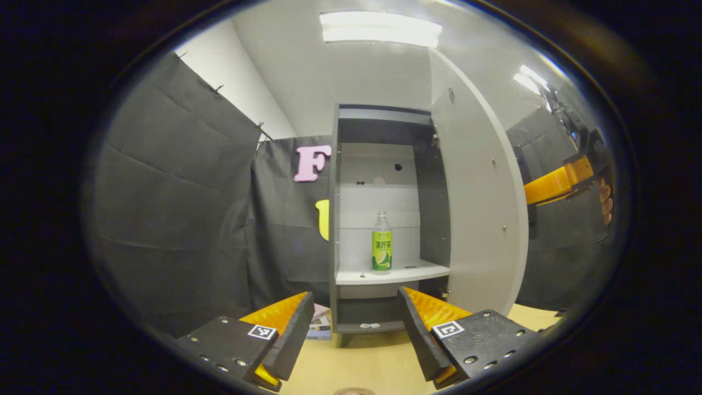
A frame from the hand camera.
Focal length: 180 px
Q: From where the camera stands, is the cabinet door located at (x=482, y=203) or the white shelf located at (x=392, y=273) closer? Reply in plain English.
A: Between the white shelf located at (x=392, y=273) and the cabinet door located at (x=482, y=203), the nearer to the camera turns out to be the cabinet door.
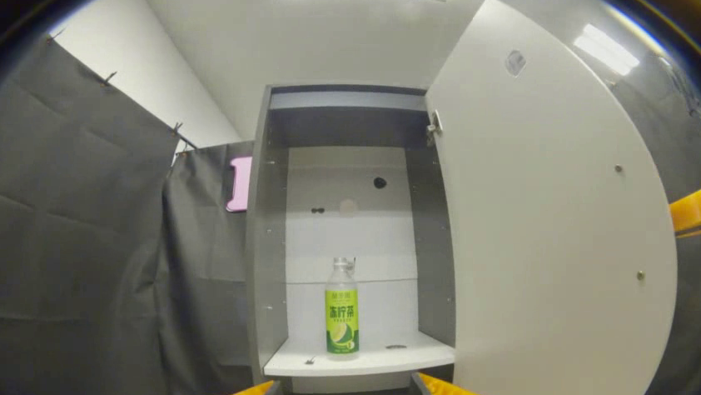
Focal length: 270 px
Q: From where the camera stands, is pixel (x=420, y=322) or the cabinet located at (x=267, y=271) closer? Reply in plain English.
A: Between the cabinet located at (x=267, y=271) and pixel (x=420, y=322), the nearer to the camera turns out to be the cabinet located at (x=267, y=271).
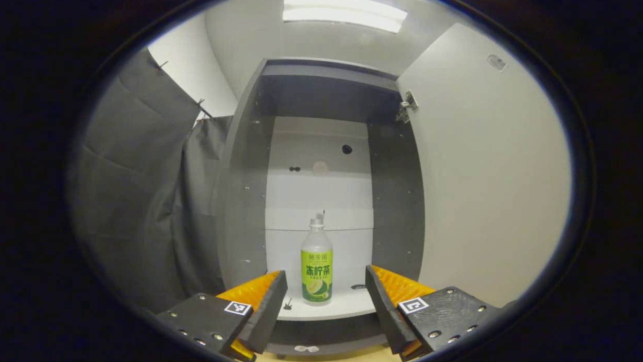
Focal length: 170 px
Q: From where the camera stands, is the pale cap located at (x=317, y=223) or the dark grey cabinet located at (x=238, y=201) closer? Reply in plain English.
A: Between the dark grey cabinet located at (x=238, y=201) and the pale cap located at (x=317, y=223), the nearer to the camera turns out to be the dark grey cabinet.
